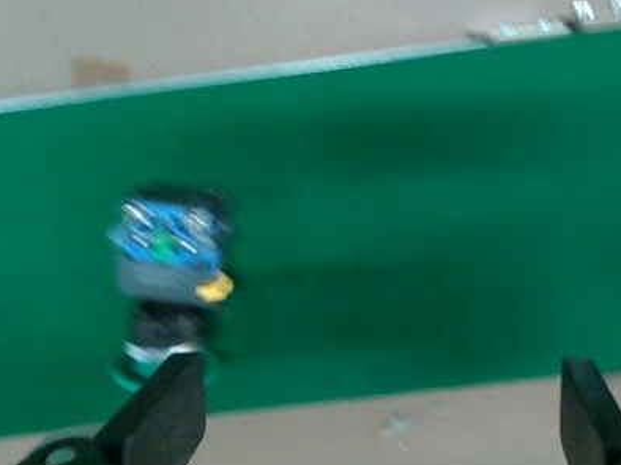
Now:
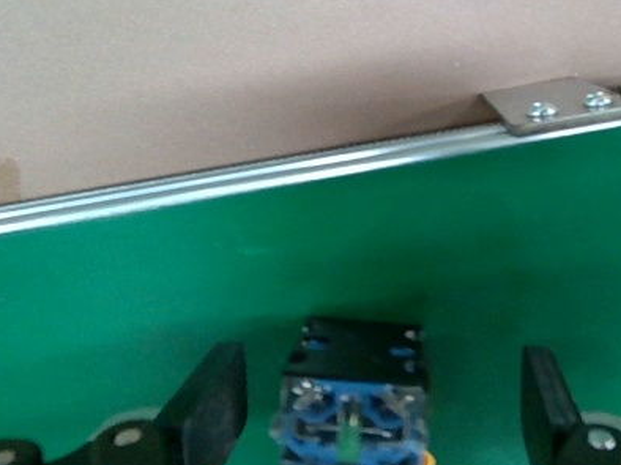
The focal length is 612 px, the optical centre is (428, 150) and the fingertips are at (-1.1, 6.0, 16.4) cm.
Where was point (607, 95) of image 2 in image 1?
[550, 21]
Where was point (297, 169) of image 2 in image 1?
[327, 63]
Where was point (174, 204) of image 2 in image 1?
[239, 82]
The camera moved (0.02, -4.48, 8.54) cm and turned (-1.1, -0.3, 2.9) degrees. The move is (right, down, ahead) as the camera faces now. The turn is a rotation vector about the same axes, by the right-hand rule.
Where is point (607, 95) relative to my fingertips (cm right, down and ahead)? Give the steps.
Match in image 1: (550, 21)
Lens distortion: small
Corrected for the turn = (550, 21) rotated by (1.1, 0.3, -2.9) degrees = (547, 2)
Shift in y = 2 - 95 = -93 px
Pixels from centre = 2 - 150 = -148 px
Depth = (focal length · move down - pixels from centre · move ahead) / shift = (612 · (-4.48) - (-148) · 8.54) / (-93) = (-2741.76 - (-1263.92)) / (-93) = -1477.84 / (-93) = 15.9 cm
Right of the camera = (x - centre x) · depth / focal length = (607 - 428) · 15.9 / 612 = 4.7 cm
Down from the camera = (y - centre y) · depth / focal length = (95 - 150) · 15.9 / 612 = -1.4 cm
Offset = (right, down, depth) - fingertips = (4.7, -1.4, 15.9) - (-1.1, 6.0, 16.4) = (5.8, -7.4, -0.5) cm
Between the fingers? no
